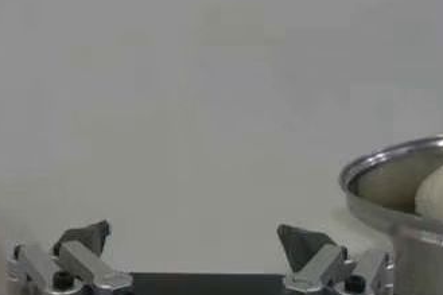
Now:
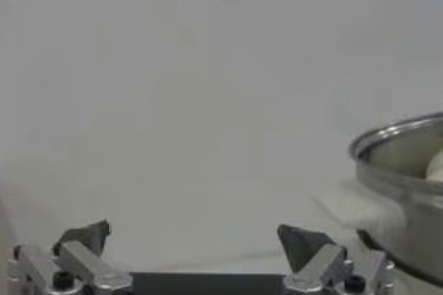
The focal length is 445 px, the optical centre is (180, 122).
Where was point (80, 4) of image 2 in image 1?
[71, 32]
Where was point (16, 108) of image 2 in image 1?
[8, 135]
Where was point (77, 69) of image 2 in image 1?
[69, 96]
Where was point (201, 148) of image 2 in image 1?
[193, 173]
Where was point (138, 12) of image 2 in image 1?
[128, 39]
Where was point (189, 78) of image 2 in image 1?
[180, 104]
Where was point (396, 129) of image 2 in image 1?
[384, 156]
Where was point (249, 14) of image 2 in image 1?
[238, 39]
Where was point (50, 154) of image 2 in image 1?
[42, 180]
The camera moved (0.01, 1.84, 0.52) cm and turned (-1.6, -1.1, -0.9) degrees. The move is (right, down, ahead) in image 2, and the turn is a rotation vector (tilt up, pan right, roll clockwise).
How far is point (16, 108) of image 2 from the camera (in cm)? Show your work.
Match in image 1: (8, 135)
Lens distortion: small
Corrected for the turn = (8, 135) rotated by (1.6, 1.1, 0.9) degrees = (18, 120)
Parallax in y = 120 - 108 = 12 px
Pixels from centre = 120 - 122 = -2 px
Depth = (focal length * move down - pixels from centre * move ahead) / parallax = (445 * 1.84 - (-2) * 0.52) / 12 = (818.8 - (-1.04)) / 12 = 819.84 / 12 = 68.3 cm
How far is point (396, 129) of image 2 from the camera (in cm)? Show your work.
Match in image 1: (384, 156)
Lens distortion: small
Corrected for the turn = (384, 156) rotated by (1.6, 1.1, 0.9) degrees = (394, 147)
Parallax in y = 147 - 129 = 18 px
Pixels from centre = 147 - 122 = 25 px
Depth = (focal length * move down - pixels from centre * move ahead) / parallax = (445 * 1.84 - 25 * 0.52) / 18 = (818.8 - 13) / 18 = 805.8 / 18 = 44.8 cm
